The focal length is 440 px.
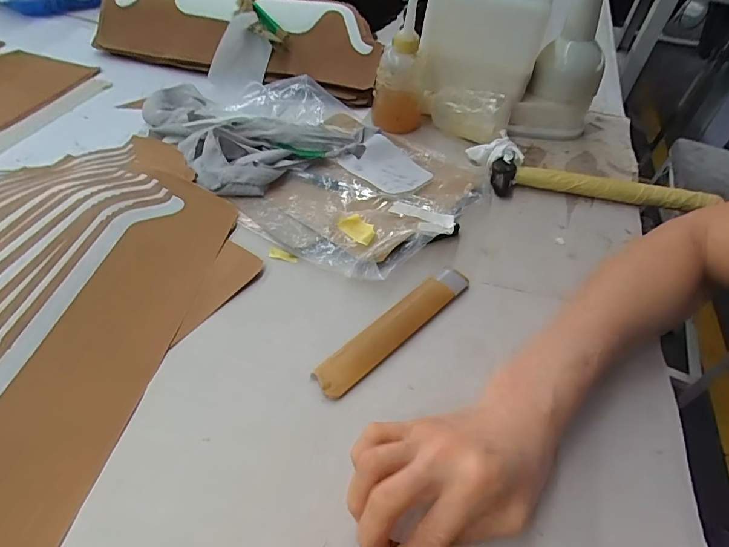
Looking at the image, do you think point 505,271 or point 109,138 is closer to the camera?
point 505,271

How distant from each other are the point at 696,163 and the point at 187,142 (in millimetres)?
1118

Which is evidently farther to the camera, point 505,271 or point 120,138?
point 120,138

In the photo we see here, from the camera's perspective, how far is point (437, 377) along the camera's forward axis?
1.126 feet

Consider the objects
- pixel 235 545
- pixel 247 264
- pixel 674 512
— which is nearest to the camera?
pixel 235 545

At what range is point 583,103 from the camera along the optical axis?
60.8 cm

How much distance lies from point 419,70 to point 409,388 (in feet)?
1.32

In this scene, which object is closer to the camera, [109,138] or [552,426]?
[552,426]

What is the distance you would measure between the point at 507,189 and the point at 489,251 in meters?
0.10

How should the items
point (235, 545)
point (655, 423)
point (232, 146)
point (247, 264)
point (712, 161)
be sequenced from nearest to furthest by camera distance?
1. point (235, 545)
2. point (655, 423)
3. point (247, 264)
4. point (232, 146)
5. point (712, 161)

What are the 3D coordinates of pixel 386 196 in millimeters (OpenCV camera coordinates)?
(24, -83, 474)

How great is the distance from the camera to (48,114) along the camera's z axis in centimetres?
57.1

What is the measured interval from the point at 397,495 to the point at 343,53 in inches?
23.85

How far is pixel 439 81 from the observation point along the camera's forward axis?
593 millimetres

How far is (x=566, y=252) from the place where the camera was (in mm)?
461

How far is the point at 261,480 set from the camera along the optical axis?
28.2cm

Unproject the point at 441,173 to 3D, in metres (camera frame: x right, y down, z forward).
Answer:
(0.089, -0.115, 0.501)

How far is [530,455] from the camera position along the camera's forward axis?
257 mm

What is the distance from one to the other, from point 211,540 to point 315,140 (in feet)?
1.35

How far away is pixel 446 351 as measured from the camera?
1.177 feet

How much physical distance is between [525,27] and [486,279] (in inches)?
17.03

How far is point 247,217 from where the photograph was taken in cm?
45.3

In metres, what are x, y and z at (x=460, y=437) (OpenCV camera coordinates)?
(0.056, 0.096, 0.254)
